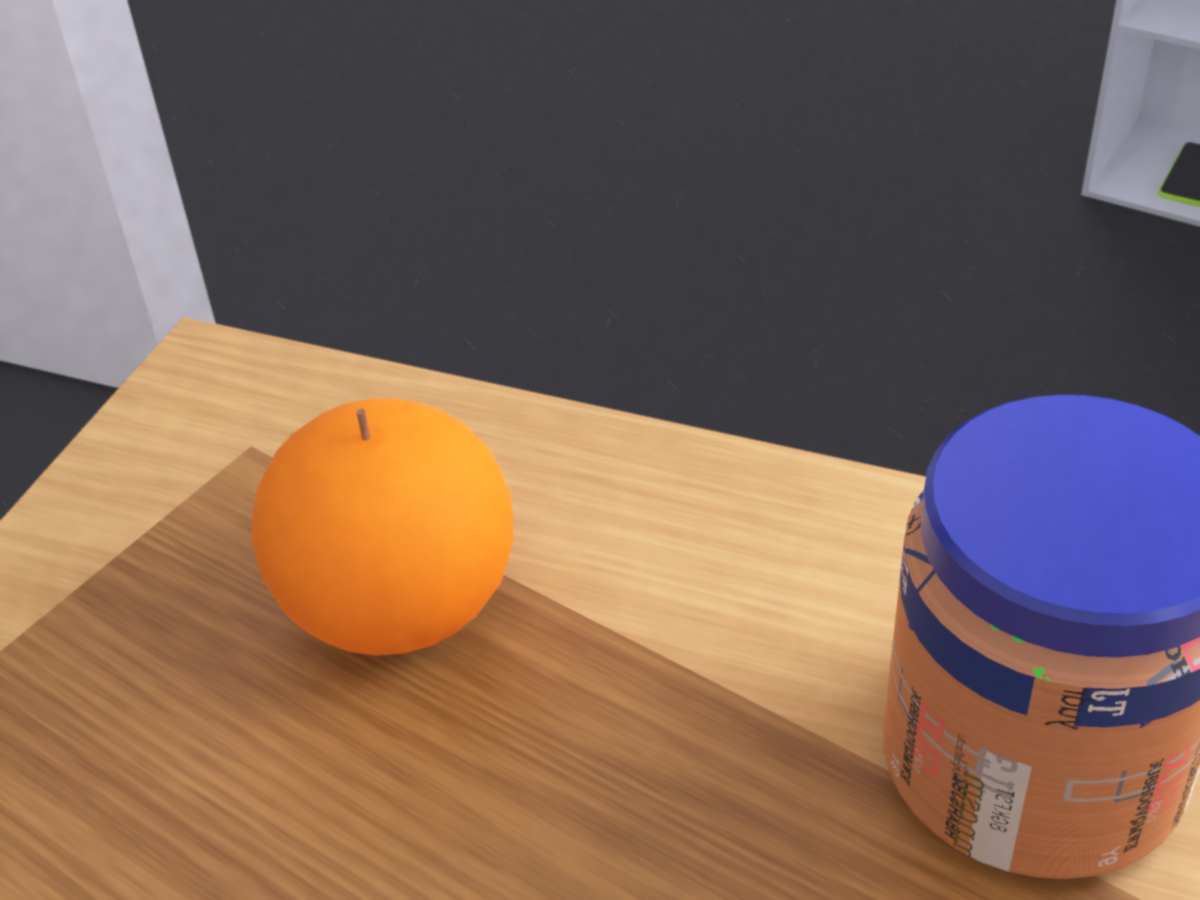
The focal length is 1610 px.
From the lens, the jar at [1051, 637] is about 0.367 m away.
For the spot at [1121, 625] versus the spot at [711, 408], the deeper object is the spot at [711, 408].
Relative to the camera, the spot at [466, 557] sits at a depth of 0.463 m.
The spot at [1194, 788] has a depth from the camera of 0.449 m.
